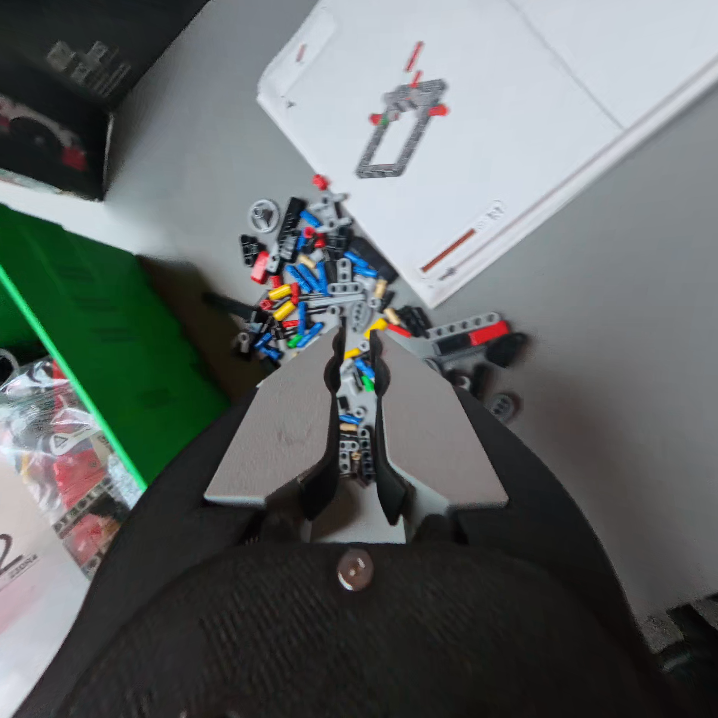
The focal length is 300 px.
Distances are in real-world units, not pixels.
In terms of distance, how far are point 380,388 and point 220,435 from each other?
0.052 metres

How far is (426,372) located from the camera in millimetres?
102

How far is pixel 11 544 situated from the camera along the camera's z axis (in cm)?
16.4

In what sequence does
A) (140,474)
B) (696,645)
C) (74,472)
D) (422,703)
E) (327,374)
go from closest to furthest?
(422,703) < (327,374) < (140,474) < (74,472) < (696,645)

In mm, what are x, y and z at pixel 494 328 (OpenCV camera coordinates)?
(83, -18, 184)

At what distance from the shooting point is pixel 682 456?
0.175m

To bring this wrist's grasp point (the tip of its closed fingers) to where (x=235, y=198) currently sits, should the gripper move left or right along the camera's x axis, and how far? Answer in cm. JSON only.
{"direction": "left", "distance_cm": 9.1}

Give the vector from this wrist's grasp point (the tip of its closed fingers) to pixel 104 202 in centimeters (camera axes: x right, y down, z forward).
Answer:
(-21.1, -11.5, 9.8)

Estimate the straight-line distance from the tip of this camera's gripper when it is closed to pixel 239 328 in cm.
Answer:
12.4

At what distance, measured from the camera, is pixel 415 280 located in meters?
0.196

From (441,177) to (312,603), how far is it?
21.4 centimetres

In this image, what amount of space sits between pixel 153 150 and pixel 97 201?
0.067m

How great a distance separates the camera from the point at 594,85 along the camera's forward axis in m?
0.162

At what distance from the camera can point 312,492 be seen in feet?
0.230

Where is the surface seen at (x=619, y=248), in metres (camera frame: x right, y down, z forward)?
(0.148, -0.062, 0.171)

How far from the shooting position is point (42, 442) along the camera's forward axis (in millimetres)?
193

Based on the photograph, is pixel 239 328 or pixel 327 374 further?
pixel 239 328

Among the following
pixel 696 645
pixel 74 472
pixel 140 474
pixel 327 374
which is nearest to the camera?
pixel 327 374

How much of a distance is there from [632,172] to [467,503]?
21.0 centimetres

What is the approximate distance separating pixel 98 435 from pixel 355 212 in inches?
8.93

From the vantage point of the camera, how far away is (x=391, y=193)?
195 millimetres

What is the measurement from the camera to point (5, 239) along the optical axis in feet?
0.512

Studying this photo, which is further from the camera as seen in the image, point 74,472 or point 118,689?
point 74,472

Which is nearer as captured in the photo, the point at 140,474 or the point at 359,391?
the point at 140,474

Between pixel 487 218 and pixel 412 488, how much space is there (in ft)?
0.578

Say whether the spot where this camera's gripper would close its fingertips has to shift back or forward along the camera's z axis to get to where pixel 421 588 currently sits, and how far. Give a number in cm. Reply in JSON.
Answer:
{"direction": "back", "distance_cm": 10.5}

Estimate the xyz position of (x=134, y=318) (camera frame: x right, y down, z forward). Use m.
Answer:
(-0.151, -0.028, 0.202)
